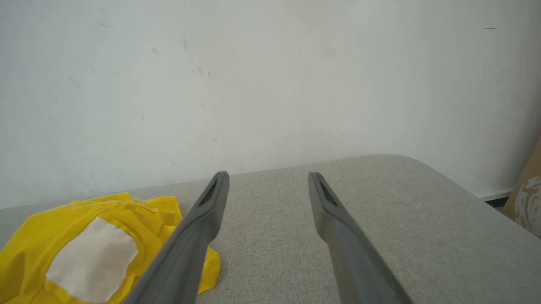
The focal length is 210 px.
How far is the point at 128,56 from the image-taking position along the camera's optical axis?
43.2 cm

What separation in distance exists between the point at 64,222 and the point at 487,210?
501 mm

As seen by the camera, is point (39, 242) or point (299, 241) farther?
point (299, 241)

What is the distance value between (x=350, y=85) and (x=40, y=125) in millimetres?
749

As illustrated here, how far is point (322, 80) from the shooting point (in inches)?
18.10

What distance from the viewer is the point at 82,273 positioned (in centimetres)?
15.7

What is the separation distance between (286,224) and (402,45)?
0.44 metres

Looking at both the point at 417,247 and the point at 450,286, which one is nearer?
the point at 450,286

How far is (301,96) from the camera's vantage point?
0.47 metres

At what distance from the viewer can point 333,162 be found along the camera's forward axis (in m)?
0.43

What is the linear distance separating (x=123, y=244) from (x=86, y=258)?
0.03 meters

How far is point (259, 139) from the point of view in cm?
51.8

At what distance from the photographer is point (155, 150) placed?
52.9 cm

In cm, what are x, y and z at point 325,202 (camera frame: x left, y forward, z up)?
(-2.3, 8.6, -2.1)

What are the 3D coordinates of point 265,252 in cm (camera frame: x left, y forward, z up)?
(0.3, 24.5, -12.0)

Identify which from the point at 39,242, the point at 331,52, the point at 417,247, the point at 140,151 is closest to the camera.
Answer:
the point at 39,242

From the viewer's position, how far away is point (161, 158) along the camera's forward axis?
0.54 m

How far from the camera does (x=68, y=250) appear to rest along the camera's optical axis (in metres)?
0.16

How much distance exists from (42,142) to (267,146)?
1.879 ft

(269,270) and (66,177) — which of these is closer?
(269,270)

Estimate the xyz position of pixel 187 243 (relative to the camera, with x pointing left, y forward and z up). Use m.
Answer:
(0.027, 0.068, -0.031)

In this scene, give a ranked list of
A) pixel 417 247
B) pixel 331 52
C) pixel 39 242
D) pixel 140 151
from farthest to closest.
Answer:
pixel 140 151
pixel 331 52
pixel 417 247
pixel 39 242

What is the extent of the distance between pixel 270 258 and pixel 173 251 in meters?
0.20
